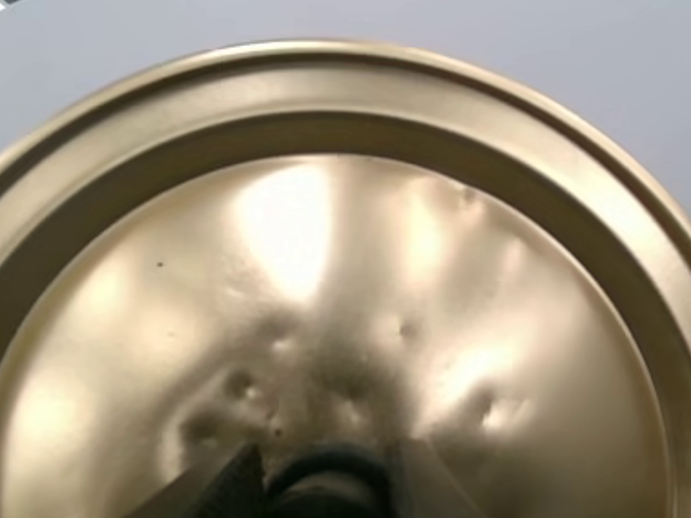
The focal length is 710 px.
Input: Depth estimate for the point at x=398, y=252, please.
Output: Its depth is about 172 mm.
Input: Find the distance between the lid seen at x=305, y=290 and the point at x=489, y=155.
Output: Around 55 mm, point to point.
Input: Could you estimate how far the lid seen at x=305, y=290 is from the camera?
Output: Its depth is about 171 mm.
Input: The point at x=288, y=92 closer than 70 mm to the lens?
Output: No.
